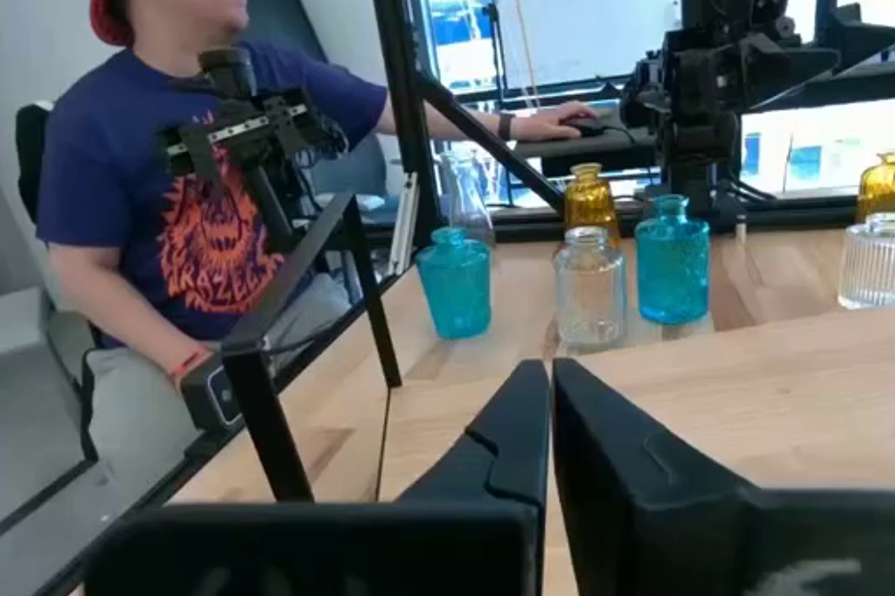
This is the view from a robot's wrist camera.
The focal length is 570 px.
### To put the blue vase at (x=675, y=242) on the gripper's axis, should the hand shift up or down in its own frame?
down

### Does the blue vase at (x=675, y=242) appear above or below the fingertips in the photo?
above

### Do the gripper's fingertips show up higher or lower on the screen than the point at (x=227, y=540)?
higher

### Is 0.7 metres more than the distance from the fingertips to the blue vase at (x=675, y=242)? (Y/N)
Y

